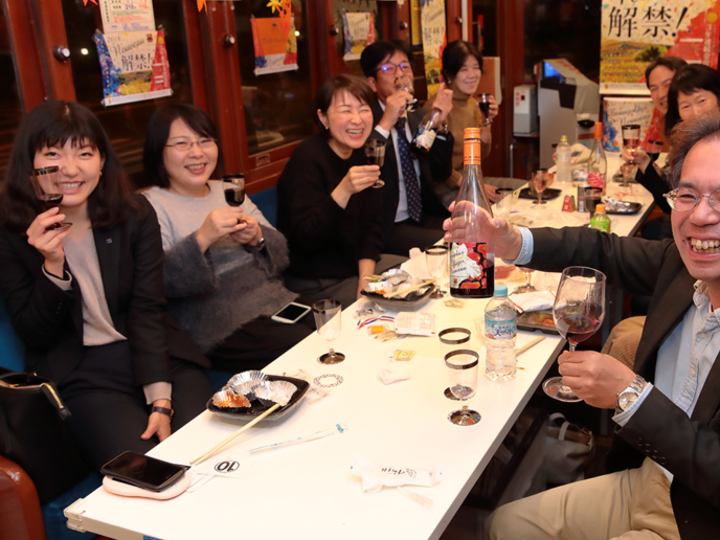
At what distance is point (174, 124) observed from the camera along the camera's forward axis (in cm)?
270

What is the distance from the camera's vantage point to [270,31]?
12.2ft

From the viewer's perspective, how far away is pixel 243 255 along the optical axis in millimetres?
2851

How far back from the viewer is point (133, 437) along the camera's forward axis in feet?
6.93

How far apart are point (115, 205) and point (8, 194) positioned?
318 mm

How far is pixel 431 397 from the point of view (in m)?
1.76

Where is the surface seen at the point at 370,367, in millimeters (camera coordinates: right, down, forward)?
(31, 277, 1941)

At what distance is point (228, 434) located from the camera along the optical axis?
1.67 metres

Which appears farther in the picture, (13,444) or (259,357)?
(259,357)

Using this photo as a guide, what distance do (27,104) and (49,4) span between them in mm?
375

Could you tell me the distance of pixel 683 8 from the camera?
500 centimetres

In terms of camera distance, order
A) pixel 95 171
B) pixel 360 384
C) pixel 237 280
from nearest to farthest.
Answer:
pixel 360 384
pixel 95 171
pixel 237 280

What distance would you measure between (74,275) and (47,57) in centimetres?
89

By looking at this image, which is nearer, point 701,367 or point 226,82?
point 701,367

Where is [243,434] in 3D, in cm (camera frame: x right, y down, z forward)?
(-28, 40, 167)

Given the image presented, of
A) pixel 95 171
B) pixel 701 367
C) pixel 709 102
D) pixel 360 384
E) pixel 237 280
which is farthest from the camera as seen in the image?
pixel 709 102

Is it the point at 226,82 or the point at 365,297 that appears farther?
the point at 226,82

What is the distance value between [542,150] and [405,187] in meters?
3.12

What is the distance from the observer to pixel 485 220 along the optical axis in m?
2.02

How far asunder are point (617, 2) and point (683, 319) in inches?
175

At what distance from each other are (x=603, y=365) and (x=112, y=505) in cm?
105

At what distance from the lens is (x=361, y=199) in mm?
3301

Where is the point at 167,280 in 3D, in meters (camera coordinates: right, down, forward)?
(-0.73, 0.04, 2.63)
